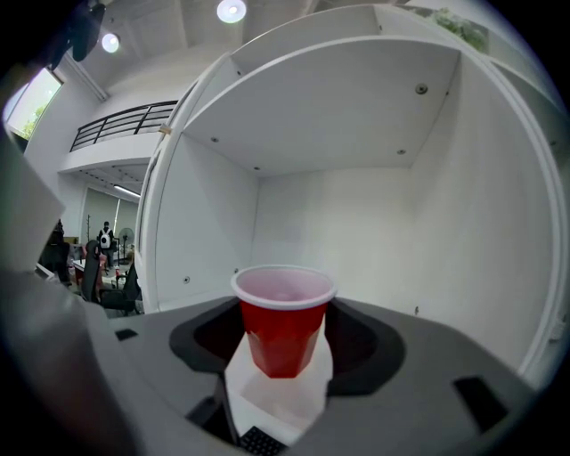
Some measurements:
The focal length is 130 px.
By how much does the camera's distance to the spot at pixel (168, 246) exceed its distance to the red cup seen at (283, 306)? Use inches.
4.9in.
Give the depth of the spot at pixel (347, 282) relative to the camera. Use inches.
10.2in.
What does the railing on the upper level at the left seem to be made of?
Dark-painted metal
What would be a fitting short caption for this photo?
Gripper holding a red cup by an empty white cabinet
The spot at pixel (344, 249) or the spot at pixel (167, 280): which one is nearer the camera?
The spot at pixel (167, 280).
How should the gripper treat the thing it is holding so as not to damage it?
Grip it gently, since squeezing too hard could crush its thin walls.
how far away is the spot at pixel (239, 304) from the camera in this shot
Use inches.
3.1in.
